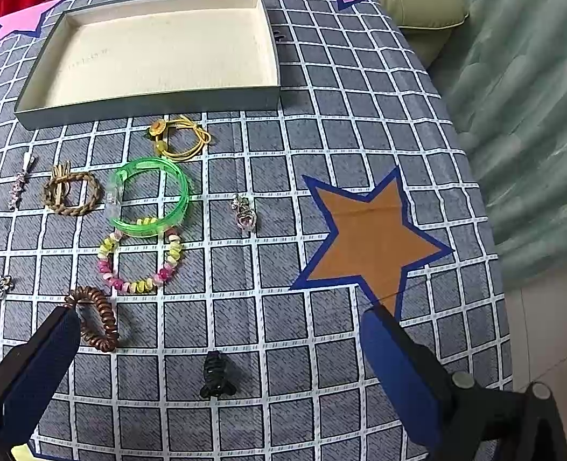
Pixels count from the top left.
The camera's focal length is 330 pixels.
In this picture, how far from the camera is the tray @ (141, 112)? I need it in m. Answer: 0.297m.
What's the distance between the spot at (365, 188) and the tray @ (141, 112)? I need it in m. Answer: 0.233m.
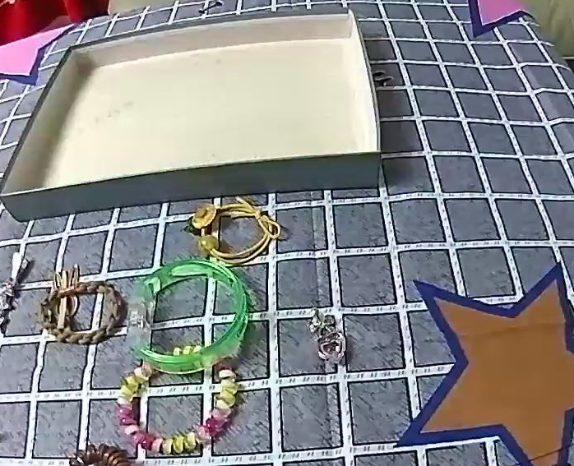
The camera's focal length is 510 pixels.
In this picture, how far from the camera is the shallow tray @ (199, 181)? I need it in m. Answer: 0.347m.
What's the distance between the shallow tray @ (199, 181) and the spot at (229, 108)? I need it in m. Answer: 0.101m.
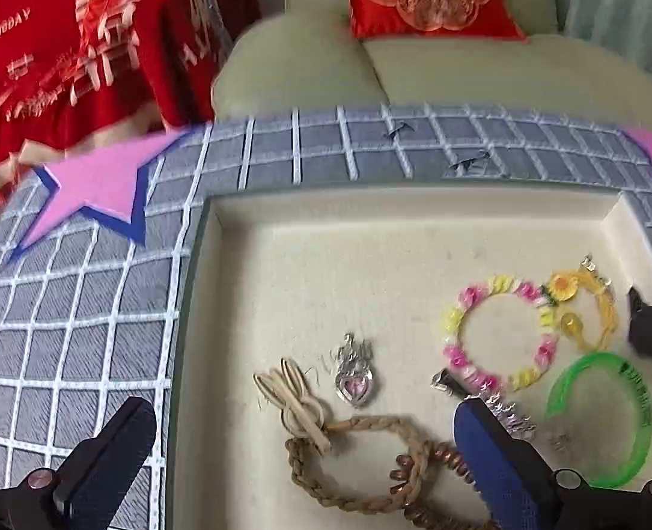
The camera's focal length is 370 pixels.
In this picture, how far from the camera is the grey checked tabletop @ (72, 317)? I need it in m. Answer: 0.203m.
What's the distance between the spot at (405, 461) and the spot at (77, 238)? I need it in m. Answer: 0.271m.
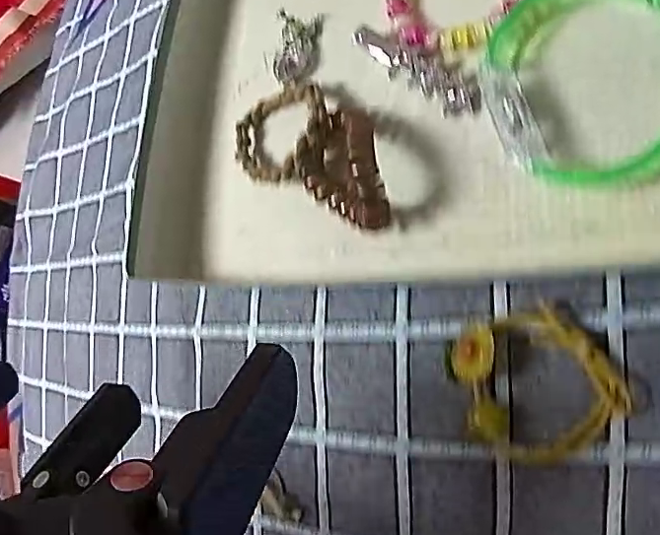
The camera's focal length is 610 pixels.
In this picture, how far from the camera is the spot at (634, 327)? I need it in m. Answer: 0.167m.
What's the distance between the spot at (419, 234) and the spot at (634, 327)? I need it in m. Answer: 0.084m.
